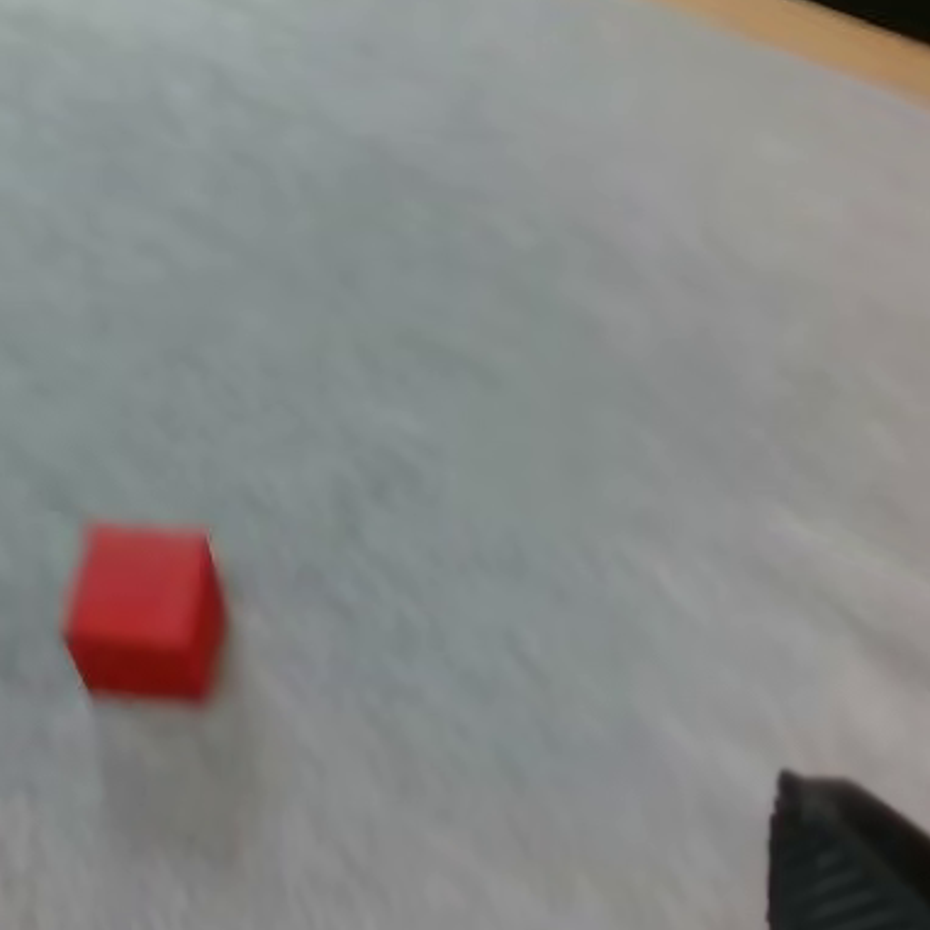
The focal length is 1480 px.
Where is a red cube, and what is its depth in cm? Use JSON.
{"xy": [149, 614], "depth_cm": 44.0}
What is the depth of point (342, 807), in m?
0.44
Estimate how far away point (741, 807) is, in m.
0.43
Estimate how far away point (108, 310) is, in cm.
57.1
